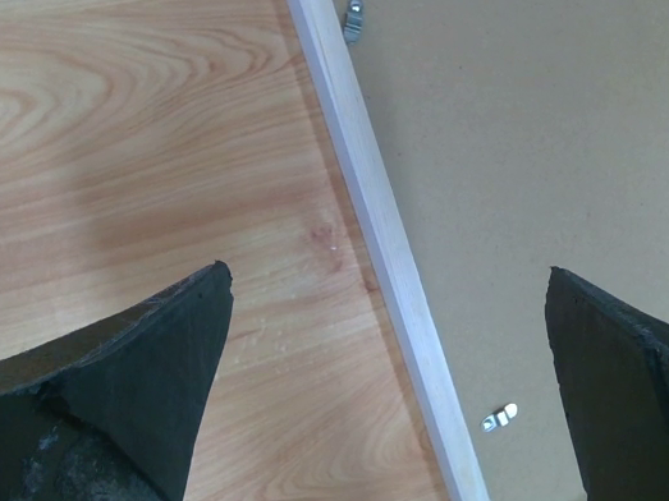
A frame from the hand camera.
Am I closer to the small metal clip located at 352,18 or to the white strip located at 356,170? Answer in a sentence.
That would be the white strip.
